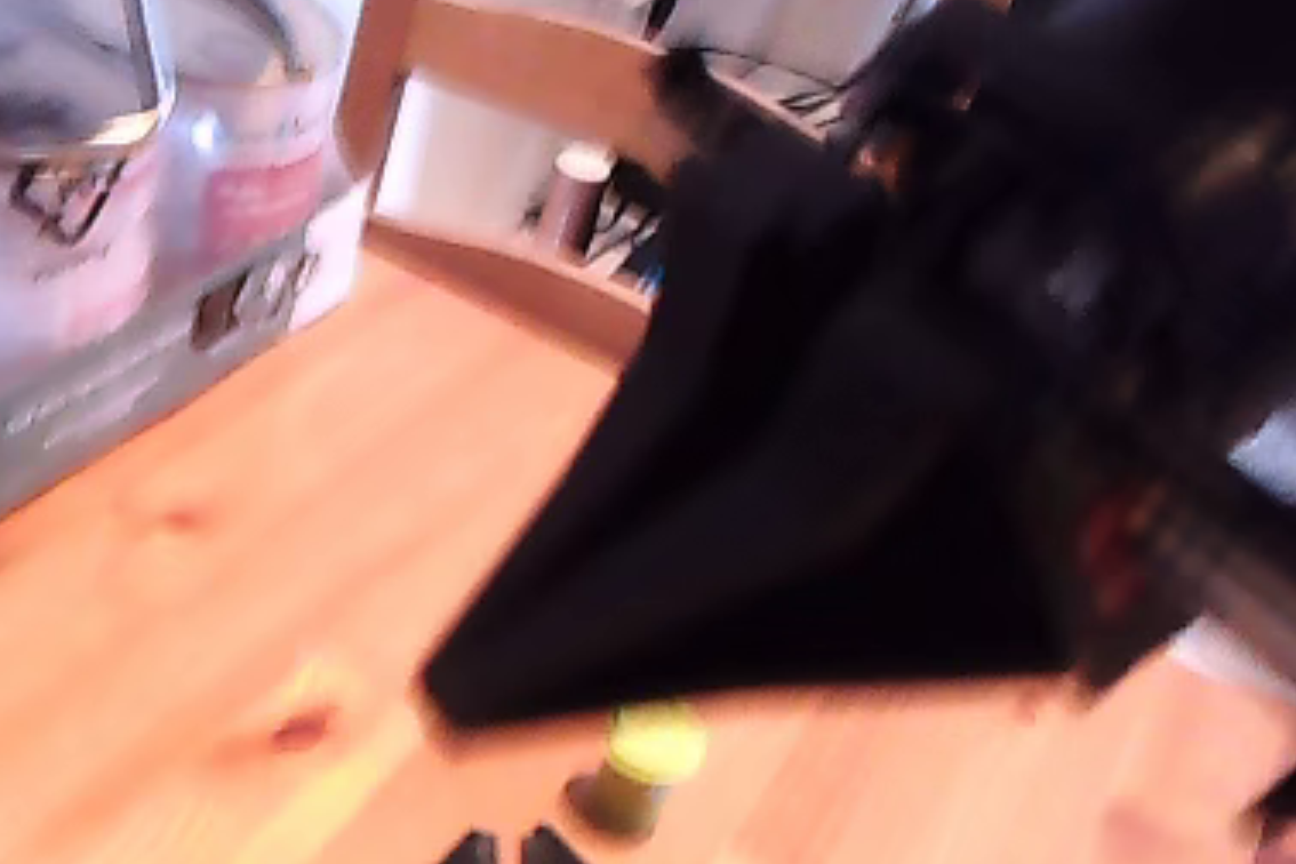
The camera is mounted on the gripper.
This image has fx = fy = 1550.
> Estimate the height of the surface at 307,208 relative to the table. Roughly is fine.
59 mm
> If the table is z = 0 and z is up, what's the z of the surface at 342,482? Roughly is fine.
0 mm
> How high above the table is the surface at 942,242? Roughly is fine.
273 mm
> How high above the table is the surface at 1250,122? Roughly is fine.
295 mm
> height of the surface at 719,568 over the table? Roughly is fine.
236 mm
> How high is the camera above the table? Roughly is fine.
354 mm
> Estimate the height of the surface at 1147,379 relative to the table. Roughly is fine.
270 mm
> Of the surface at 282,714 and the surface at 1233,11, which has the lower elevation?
The surface at 282,714
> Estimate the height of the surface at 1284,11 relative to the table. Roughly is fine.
303 mm
